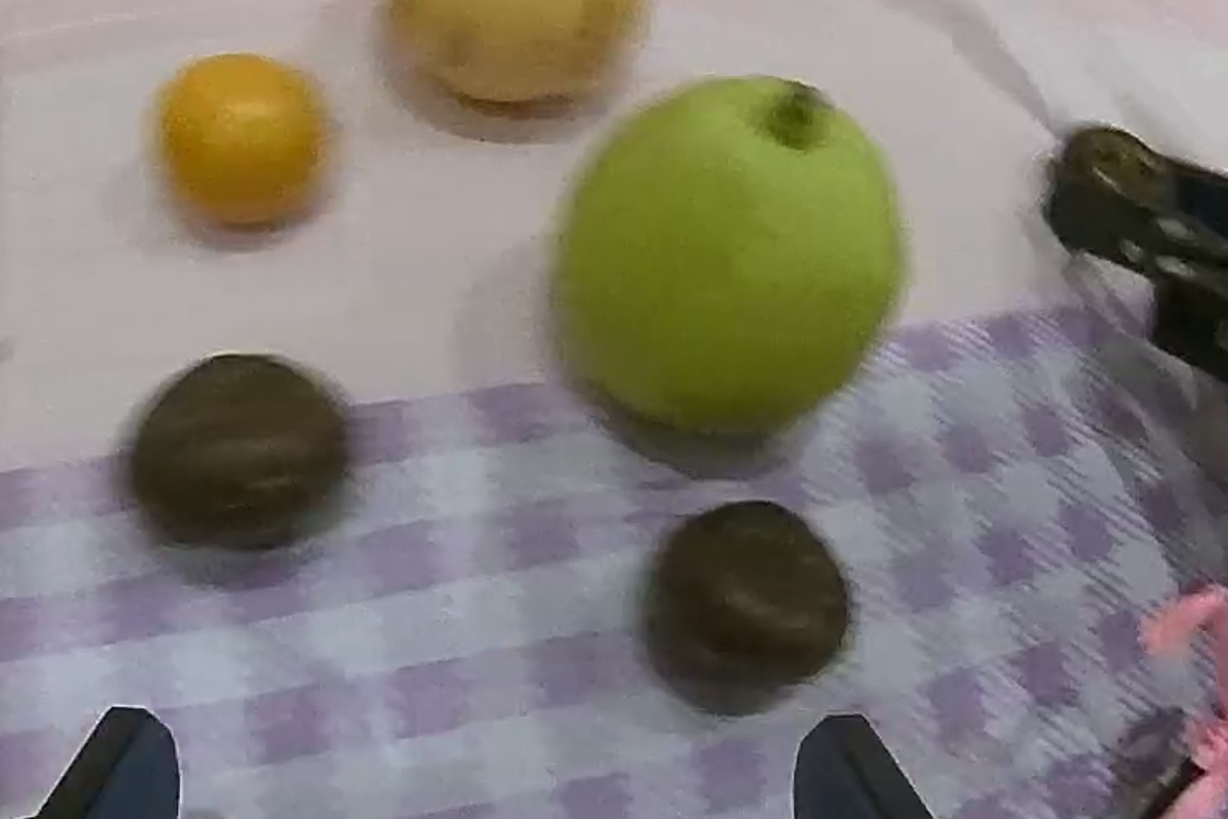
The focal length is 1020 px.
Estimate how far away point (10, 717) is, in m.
0.166
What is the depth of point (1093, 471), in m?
0.211
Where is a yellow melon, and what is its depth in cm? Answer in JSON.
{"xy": [512, 7], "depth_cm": 20.0}
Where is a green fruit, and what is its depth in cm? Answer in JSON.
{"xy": [723, 253], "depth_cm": 16.2}
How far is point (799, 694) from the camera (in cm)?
18.2
